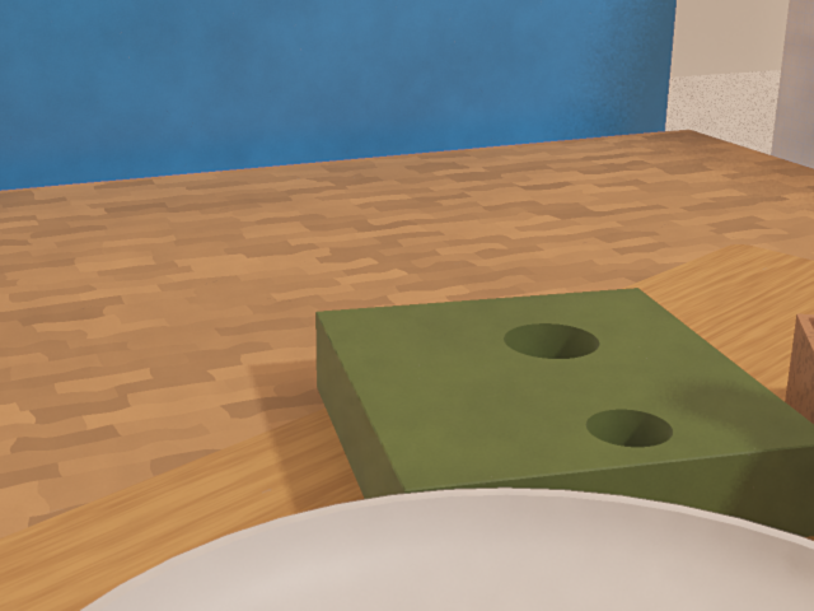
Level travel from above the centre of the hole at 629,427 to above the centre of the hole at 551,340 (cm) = 7.6
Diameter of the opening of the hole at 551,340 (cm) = 3.6
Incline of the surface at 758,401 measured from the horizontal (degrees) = 0
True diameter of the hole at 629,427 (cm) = 2.8
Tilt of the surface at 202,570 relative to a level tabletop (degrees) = 82
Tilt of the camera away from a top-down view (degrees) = 70
